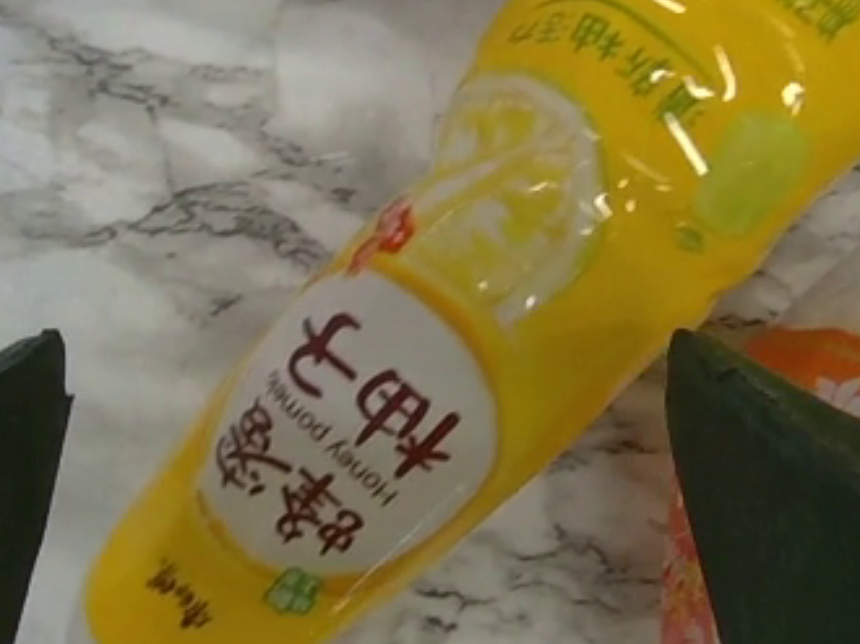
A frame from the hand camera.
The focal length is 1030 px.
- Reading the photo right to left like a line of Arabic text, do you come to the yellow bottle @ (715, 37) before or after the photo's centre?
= before
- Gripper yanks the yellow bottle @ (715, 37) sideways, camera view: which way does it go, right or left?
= left
